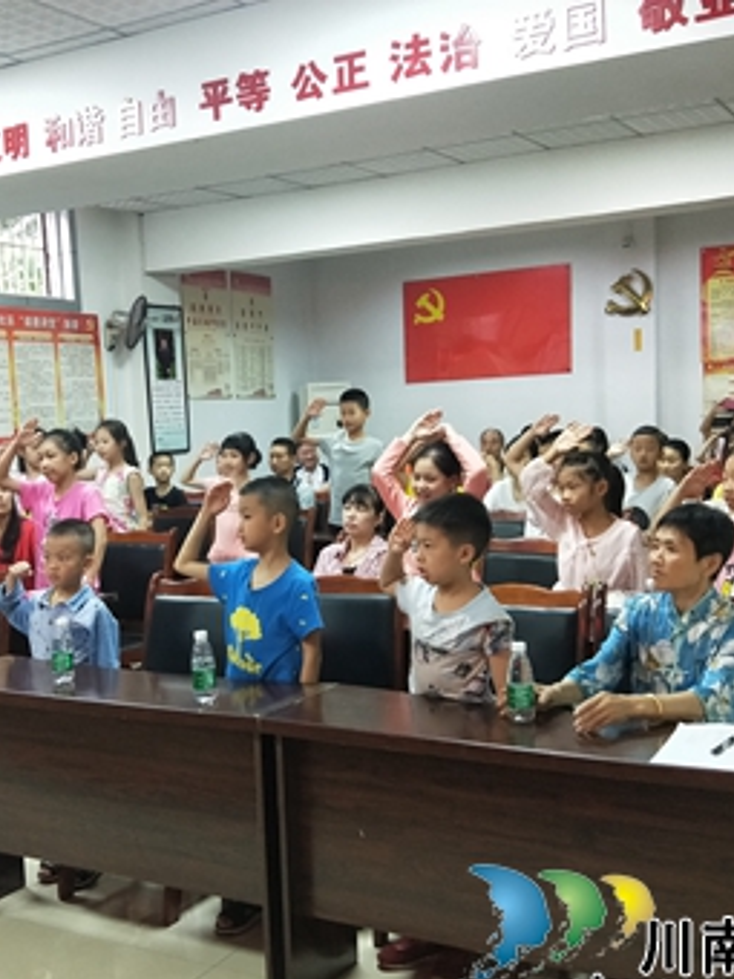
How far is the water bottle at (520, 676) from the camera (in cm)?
240.4
